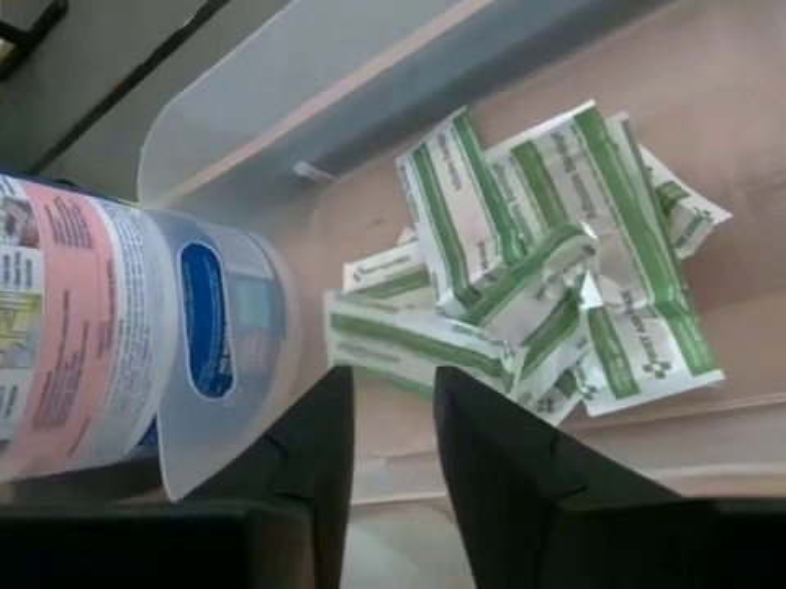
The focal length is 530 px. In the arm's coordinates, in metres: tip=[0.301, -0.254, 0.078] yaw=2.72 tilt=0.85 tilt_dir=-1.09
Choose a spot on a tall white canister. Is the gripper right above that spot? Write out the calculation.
Tall white canister: at (31, 311)
Going straight down, the gripper lands at: (531, 375)
Gap right in the image ≈ -0.099 m
Gap up in the image ≈ 0.017 m
Image right, in the arm's axes = (cos(yaw), sin(yaw)) = (cos(2.72), sin(2.72)) = (-0.912, 0.409)
Image up, in the arm's axes = (-sin(yaw), cos(yaw)) = (-0.409, -0.912)
Move = gap right × image right + gap up × image up = -0.099 × (-0.912, 0.409) + 0.017 × (-0.409, -0.912) = (0.083, -0.056) m
Goal = tip + move = (0.301, -0.254) + (0.083, -0.056) = (0.384, -0.310) m
Length of the move = √(0.083² + (-0.056)²) = 0.100 m
Lined up (within 0.02 m)? 0.100 ≥ 0.02, so no
